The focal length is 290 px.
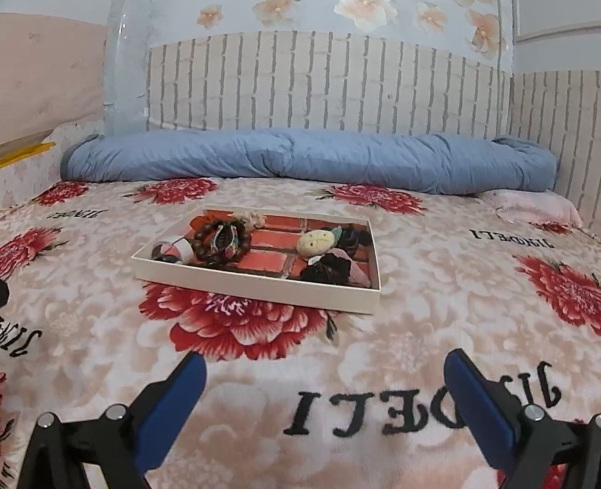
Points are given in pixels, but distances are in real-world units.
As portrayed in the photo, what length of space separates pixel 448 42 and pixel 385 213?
1102mm

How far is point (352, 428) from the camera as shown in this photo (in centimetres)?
18.9

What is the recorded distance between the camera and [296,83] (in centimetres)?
116.2

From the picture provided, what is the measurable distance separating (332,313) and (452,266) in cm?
23.0

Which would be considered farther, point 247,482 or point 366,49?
point 366,49

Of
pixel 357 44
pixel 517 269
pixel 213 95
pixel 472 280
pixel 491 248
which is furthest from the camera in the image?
pixel 213 95

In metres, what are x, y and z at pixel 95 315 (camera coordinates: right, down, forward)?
(-0.260, 0.082, 0.289)

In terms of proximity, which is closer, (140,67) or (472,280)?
(472,280)

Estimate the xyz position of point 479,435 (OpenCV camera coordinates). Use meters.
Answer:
(0.055, 0.059, 0.063)

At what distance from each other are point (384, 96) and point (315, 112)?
0.325m

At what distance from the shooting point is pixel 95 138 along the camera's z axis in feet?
3.450

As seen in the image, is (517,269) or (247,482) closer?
(247,482)

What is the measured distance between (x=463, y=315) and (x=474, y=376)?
10.88 inches

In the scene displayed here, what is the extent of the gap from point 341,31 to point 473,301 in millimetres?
1255

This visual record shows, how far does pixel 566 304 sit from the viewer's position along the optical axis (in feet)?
1.063

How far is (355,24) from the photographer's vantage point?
1017 mm

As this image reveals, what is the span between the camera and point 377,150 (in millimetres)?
890

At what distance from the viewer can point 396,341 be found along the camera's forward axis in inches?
11.15

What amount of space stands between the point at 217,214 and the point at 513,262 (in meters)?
0.593

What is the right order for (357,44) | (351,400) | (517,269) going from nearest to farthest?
(351,400)
(517,269)
(357,44)

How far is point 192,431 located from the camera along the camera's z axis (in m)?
0.178

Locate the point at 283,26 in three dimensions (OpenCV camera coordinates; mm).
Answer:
(-99, -993, 1042)

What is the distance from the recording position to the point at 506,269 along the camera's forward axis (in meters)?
0.424
